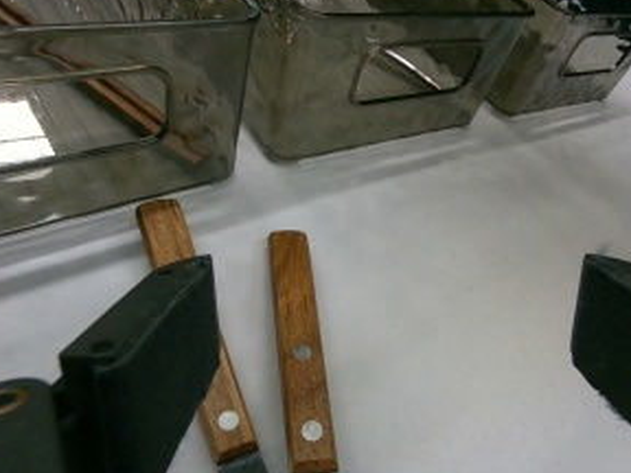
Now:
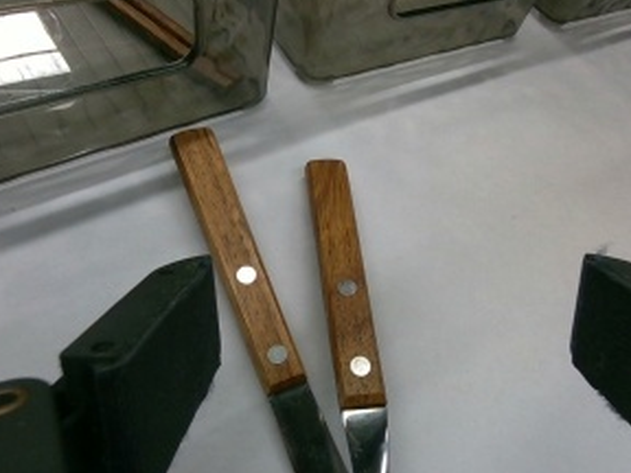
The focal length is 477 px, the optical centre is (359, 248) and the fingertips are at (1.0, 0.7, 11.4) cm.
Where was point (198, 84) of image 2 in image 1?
[167, 159]
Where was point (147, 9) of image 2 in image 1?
[124, 92]
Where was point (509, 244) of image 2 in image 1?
[467, 313]
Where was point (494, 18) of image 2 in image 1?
[448, 108]
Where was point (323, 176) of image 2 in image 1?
[284, 246]
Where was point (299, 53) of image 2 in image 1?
[267, 135]
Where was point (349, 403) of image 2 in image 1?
[299, 470]
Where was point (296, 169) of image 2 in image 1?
[259, 240]
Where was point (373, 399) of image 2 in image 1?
[324, 465]
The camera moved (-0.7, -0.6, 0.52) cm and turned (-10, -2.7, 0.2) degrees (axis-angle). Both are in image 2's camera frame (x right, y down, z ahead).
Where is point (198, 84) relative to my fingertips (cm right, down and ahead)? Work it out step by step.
In image 1: (167, 159)
Lens distortion: small
Corrected for the turn = (167, 159) rotated by (10, 2.7, -0.2) degrees = (184, 72)
Disparity in x = 184 - 198 = -14 px
Pixels from centre = 184 - 359 = -175 px
Depth = (focal length * move right - pixels from centre * move ahead) / disparity = (477 * (-0.7) - (-175) * 0.52) / (-14) = (-333.9 - (-91)) / (-14) = -242.9 / (-14) = 17.4 cm
Right of the camera = (x - centre x) * depth / focal length = (198 - 359) * 17.4 / 477 = -5.9 cm
Down from the camera = (y - centre y) * depth / focal length = (84 - 248) * 17.4 / 477 = -6.0 cm
From the fingertips = (right, down, depth) - fingertips = (-5.9, -6.0, 17.4) - (1.0, 0.7, 11.4) = (-6.9, -6.7, 6.0) cm
Between the fingers? no
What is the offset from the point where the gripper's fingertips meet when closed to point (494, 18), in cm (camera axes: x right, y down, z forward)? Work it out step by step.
In image 1: (448, 108)
Lens distortion: small
Corrected for the turn = (448, 108) rotated by (10, 2.7, -0.2) degrees = (478, 9)
Disparity in x = 478 - 494 = -16 px
Pixels from centre = 478 - 359 = 119 px
Depth = (focal length * move right - pixels from centre * move ahead) / disparity = (477 * (-0.7) - 119 * 0.52) / (-16) = (-333.9 - 61.88) / (-16) = -395.78 / (-16) = 24.7 cm
Right of the camera = (x - centre x) * depth / focal length = (494 - 359) * 24.7 / 477 = 7.0 cm
Down from the camera = (y - centre y) * depth / focal length = (18 - 248) * 24.7 / 477 = -11.9 cm
From the fingertips = (right, down, depth) - fingertips = (7.0, -11.9, 24.7) - (1.0, 0.7, 11.4) = (6.0, -12.6, 13.3) cm
Between the fingers? no
